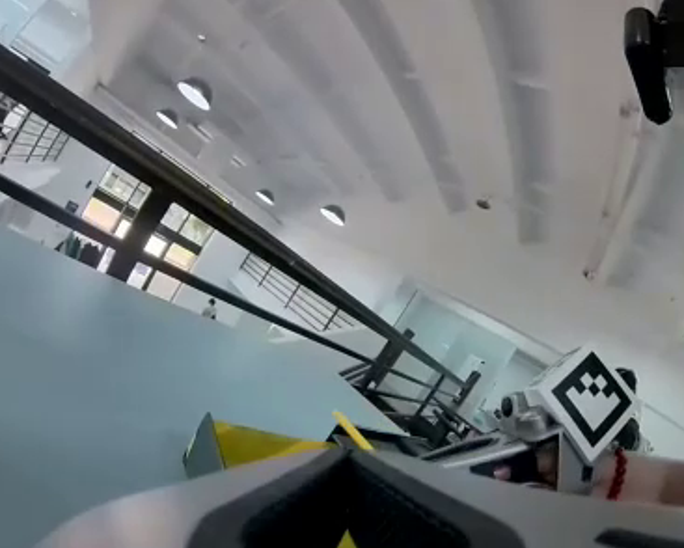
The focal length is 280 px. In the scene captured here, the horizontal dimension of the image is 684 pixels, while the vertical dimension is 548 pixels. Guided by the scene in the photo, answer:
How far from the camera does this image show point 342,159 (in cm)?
526.5

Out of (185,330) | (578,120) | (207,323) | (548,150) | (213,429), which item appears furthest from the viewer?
(548,150)

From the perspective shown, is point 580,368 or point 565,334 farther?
point 565,334

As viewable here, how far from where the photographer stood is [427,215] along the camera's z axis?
5.243 meters

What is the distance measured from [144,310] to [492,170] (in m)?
4.203

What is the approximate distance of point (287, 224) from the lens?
708.1 centimetres

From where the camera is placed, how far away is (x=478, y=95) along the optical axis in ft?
9.041

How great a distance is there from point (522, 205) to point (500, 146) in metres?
0.996

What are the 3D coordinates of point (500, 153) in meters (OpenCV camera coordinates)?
(1.988, -1.579, 3.222)

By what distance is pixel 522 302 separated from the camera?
3875mm

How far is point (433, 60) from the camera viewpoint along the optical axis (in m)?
2.706

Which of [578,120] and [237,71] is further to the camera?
[237,71]

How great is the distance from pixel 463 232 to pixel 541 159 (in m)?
2.080

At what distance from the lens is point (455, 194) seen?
14.704 ft

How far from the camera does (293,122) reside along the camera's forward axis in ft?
15.795

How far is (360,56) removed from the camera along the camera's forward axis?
3.152m

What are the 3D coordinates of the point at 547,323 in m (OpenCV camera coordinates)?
(3.057, 0.660, 3.576)

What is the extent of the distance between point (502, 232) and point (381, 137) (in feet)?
8.325

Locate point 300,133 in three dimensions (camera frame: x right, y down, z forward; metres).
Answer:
(-0.754, -2.624, 5.013)

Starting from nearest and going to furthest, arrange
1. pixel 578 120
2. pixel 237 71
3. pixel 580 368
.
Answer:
pixel 580 368
pixel 578 120
pixel 237 71

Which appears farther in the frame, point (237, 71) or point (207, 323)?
point (237, 71)

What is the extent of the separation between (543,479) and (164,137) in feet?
23.468

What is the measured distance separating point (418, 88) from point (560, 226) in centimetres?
264.1
